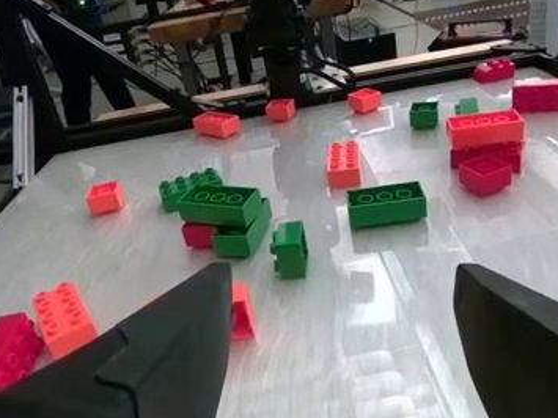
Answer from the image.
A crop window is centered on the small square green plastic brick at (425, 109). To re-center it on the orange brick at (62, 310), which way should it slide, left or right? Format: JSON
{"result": "left"}
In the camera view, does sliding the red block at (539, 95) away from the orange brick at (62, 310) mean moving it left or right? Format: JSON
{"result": "right"}
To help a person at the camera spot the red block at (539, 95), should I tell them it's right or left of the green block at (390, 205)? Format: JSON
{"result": "right"}
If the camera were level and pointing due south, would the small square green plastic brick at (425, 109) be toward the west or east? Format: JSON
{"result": "west"}
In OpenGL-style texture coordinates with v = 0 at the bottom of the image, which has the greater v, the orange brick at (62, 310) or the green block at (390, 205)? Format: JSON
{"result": "the green block"}
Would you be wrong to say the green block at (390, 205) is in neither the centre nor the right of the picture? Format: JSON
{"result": "yes"}
